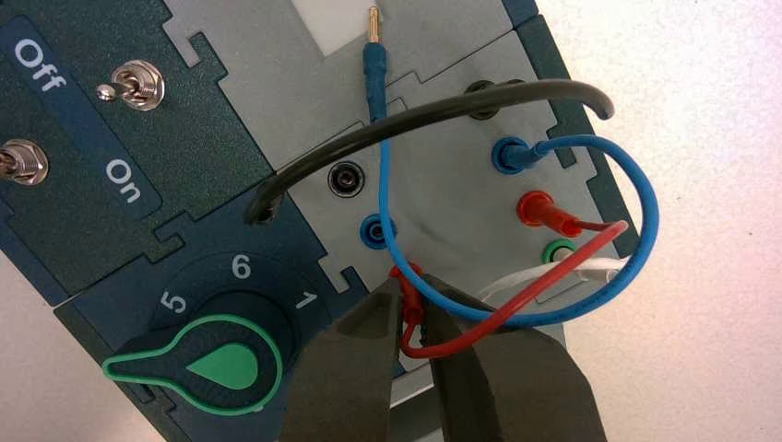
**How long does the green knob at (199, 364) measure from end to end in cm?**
Approx. 5.5 centimeters

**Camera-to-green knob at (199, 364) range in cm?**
Approx. 13.9 centimeters

